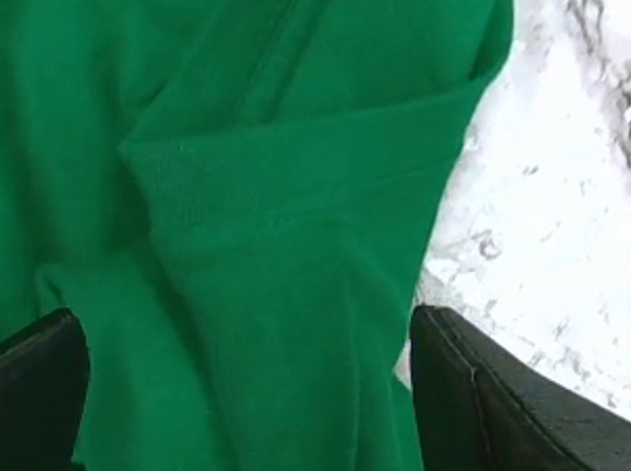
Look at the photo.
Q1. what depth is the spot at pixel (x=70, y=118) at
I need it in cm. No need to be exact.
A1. 20 cm

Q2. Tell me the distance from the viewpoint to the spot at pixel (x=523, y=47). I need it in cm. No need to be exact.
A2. 23 cm

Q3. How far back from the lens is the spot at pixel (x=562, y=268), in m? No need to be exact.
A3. 0.24 m

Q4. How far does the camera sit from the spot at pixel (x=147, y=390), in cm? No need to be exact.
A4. 18 cm

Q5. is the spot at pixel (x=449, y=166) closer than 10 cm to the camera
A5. nope

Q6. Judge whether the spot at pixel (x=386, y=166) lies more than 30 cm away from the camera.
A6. nope

